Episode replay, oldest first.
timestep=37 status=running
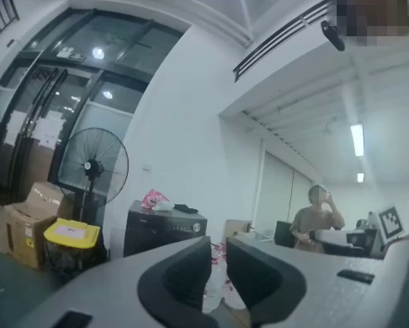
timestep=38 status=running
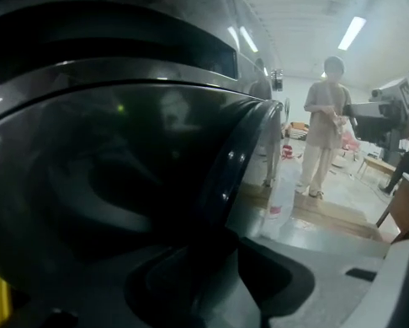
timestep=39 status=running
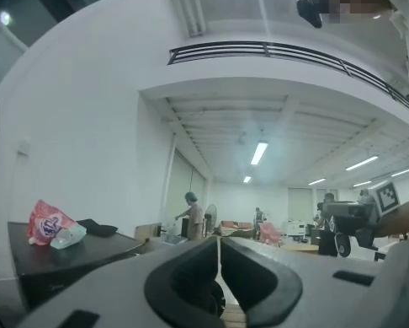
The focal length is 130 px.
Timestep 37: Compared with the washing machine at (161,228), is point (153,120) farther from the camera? yep
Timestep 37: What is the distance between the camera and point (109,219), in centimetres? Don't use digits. one hundred twenty-seven centimetres
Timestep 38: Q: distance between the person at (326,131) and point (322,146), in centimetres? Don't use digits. seventeen centimetres
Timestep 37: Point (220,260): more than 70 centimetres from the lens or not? yep
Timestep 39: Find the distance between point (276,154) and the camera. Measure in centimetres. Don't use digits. three hundred thirty-five centimetres
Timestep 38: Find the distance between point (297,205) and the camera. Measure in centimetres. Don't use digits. one hundred eight centimetres
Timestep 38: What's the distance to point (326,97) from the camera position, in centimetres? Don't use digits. ninety centimetres
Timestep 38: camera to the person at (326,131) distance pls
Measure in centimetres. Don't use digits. ninety-nine centimetres
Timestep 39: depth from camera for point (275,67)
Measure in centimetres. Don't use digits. one hundred sixteen centimetres
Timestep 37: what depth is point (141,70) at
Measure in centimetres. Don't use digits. one hundred eighty-six centimetres
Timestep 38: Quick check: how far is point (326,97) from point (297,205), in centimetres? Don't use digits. one hundred twenty centimetres
